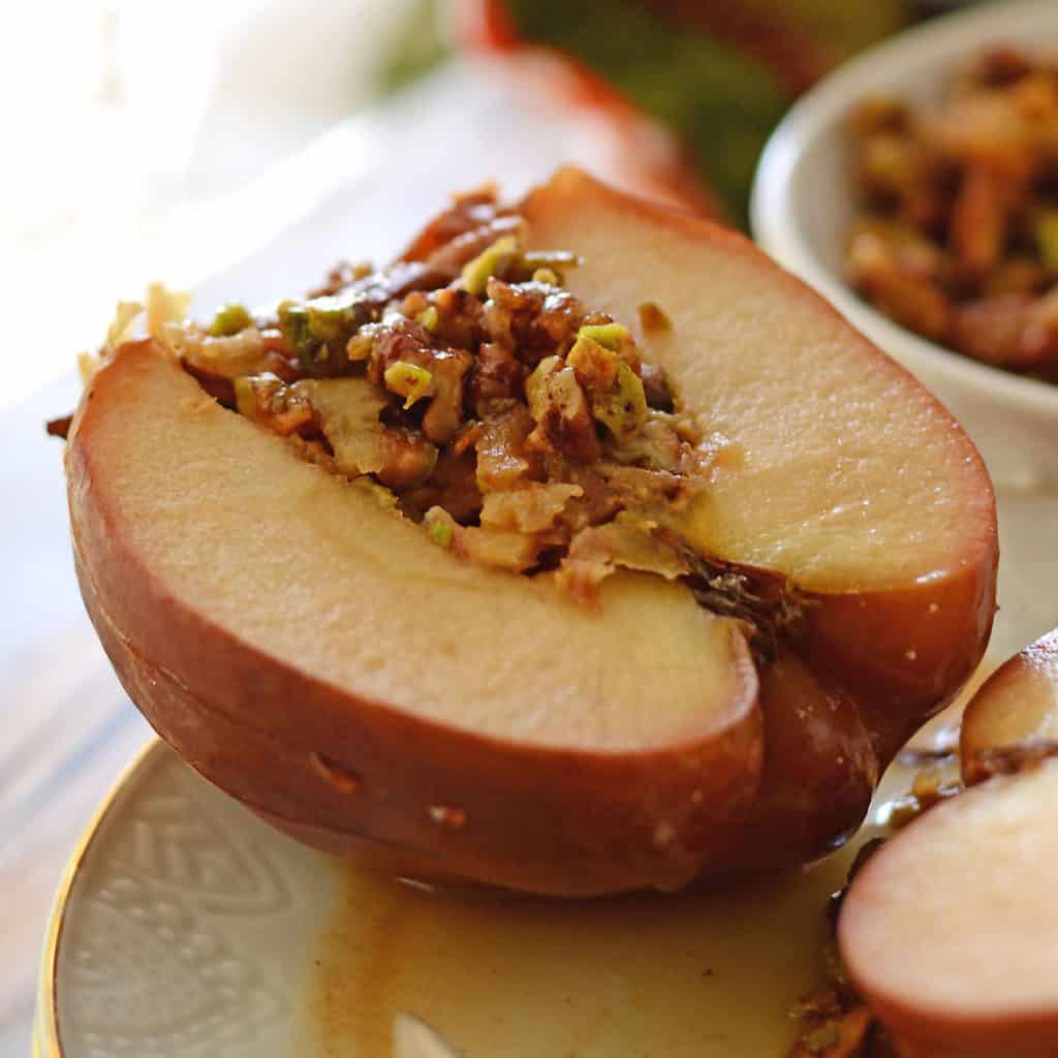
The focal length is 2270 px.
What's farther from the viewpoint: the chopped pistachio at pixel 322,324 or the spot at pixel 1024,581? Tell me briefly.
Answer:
Probably the spot at pixel 1024,581.
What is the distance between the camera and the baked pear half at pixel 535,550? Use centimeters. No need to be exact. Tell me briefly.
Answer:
That's 18 centimeters.
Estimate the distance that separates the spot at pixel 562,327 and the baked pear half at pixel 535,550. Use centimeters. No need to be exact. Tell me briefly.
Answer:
About 2 centimeters.
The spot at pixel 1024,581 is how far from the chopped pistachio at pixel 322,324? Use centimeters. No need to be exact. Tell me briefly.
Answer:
8 centimeters
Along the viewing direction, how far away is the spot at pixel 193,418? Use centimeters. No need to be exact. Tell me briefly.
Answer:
Roughly 19 centimeters from the viewpoint.
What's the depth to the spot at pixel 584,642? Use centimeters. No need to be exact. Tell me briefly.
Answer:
It's roughly 17 centimeters from the lens.
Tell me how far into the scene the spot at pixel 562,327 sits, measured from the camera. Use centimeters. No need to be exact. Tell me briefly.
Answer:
Somewhere near 19 centimeters.
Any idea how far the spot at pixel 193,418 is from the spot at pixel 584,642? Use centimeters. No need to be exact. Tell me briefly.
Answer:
Straight line: 4 centimeters.
